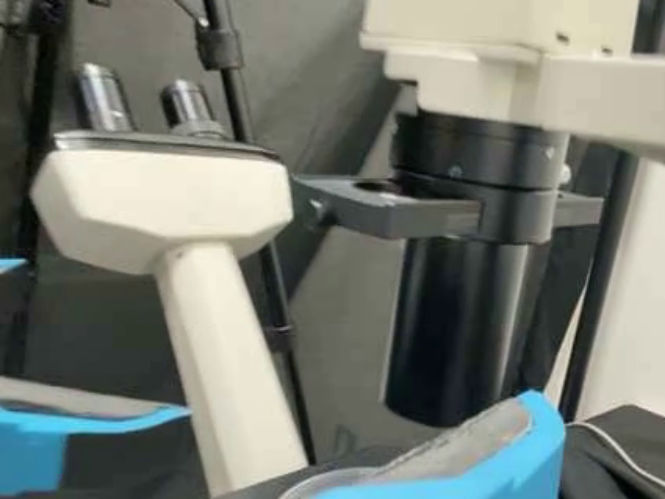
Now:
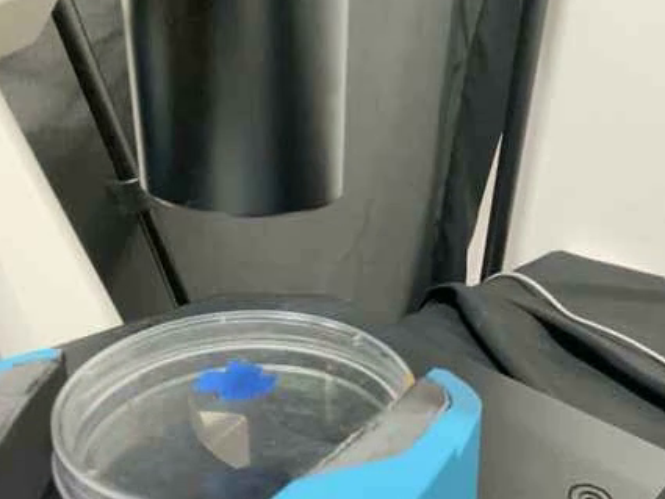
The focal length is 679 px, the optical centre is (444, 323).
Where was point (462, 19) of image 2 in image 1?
hidden
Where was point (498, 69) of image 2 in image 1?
[583, 242]
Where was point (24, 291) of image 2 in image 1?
[251, 437]
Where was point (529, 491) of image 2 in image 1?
out of view
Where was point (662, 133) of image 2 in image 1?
out of view
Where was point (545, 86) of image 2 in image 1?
[624, 258]
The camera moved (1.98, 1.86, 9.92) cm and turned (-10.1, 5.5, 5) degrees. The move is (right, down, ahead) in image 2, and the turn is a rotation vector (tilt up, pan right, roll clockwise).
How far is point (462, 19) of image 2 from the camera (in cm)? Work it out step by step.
Match in image 1: hidden, so can't triangulate
Estimated depth ≈ 88.9 cm
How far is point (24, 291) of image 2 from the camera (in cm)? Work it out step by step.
Match in image 1: (251, 437)
Lens distortion: too large to triangulate
Estimated depth ≈ 24.5 cm
